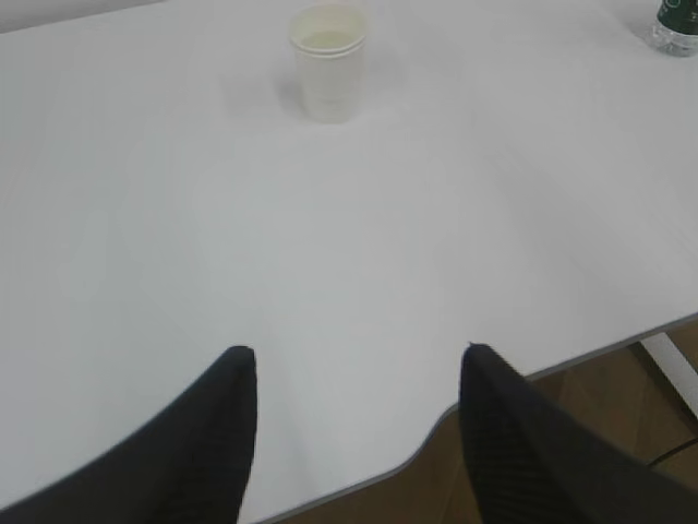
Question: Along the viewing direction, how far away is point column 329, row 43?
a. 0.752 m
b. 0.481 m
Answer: b

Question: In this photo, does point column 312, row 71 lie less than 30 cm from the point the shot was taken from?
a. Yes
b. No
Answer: b

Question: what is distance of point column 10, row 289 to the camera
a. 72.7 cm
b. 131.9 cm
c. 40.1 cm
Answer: c

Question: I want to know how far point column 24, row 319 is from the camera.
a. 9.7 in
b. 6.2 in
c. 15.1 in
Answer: c

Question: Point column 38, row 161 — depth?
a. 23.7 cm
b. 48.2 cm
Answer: b

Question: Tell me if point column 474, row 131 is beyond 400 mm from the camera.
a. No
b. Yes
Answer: b

